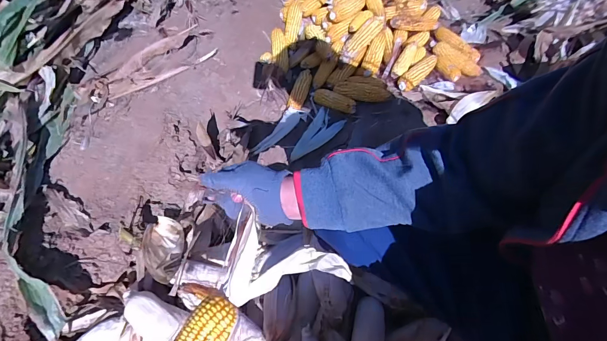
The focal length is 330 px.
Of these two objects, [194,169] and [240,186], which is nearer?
[240,186]

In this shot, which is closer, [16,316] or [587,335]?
[587,335]

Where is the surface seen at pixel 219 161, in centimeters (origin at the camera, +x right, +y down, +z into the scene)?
(-22.5, -2.5, 88.3)

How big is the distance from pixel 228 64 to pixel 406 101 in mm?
574

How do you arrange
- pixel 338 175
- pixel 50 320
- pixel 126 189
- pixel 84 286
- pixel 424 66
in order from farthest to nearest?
1. pixel 424 66
2. pixel 126 189
3. pixel 84 286
4. pixel 50 320
5. pixel 338 175

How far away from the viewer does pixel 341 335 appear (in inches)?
25.11

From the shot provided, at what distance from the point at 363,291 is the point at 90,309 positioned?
0.568 m

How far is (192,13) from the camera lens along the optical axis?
1196 millimetres

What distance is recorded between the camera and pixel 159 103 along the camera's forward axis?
0.933 metres

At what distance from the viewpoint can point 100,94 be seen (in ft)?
3.302

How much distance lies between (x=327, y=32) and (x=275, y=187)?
91.9cm

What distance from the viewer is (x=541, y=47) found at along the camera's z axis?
1062 millimetres

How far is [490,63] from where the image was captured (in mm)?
1121

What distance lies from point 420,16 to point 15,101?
1.303 m

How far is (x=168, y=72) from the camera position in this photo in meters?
1.019

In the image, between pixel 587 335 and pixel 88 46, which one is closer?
pixel 587 335

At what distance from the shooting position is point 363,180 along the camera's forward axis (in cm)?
37.6

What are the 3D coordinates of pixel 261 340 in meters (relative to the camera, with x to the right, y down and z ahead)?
(-0.078, 0.318, 0.621)

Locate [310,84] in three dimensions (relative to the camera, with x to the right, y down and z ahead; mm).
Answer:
(22, -281, 1082)

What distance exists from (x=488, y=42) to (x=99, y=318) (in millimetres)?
1398

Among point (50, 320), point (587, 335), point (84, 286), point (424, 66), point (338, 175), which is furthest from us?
point (424, 66)

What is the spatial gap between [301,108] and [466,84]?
0.548 metres

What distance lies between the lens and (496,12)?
49.45 inches
